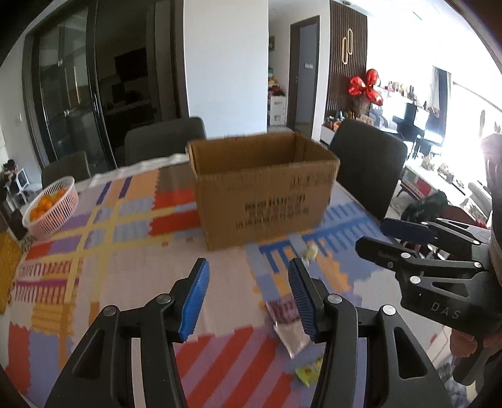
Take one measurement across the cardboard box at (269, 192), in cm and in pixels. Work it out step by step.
Actual size: about 20.2 cm
Edge pixels: (260, 134), (277, 236)
Size in the image = sqrt((277 - 260)^2 + (236 - 134)^2) = 103 px
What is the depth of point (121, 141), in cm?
268.3
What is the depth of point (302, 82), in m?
2.841
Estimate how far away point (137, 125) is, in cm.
264.6
